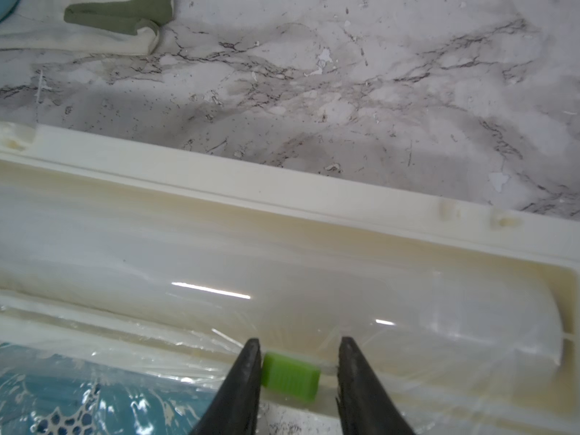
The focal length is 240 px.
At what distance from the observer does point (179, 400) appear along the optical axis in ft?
0.509

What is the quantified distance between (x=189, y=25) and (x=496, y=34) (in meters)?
0.263

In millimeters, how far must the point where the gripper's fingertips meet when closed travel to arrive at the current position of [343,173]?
130

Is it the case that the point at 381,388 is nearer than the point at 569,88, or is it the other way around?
the point at 381,388

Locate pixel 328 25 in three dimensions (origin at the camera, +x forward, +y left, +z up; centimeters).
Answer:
(20.8, -3.3, 15.4)

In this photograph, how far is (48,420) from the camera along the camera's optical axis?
161 mm

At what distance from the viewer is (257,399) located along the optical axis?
87 millimetres

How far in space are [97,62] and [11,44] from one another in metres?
0.067

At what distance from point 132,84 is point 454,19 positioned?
10.94 inches

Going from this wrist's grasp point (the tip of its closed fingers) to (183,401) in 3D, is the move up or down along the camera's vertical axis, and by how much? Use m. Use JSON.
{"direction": "down", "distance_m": 0.058}

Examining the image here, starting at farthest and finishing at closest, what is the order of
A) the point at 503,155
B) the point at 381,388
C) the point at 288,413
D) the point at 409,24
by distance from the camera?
1. the point at 409,24
2. the point at 503,155
3. the point at 288,413
4. the point at 381,388

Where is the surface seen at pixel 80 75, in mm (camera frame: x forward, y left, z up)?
(208, 177, 112)

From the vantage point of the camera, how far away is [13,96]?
0.207 m

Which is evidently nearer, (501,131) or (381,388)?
(381,388)

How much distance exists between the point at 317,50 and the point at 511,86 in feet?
0.529

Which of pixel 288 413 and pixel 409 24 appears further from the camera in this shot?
pixel 409 24

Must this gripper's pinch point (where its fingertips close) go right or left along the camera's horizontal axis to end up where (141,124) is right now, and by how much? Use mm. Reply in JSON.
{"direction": "left", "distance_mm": 123}

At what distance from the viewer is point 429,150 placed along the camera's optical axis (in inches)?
7.43

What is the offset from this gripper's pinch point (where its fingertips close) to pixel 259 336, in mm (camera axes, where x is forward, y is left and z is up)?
(37, 19, -10)

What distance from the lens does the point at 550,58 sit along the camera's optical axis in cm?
19.7

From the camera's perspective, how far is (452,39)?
203mm

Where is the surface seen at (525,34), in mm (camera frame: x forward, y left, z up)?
(202, -200, 144)

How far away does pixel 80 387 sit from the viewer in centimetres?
15.9

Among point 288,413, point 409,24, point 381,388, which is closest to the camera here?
point 381,388

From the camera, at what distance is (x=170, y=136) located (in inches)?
7.77

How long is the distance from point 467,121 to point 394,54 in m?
0.078

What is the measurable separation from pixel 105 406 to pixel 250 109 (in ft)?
0.712
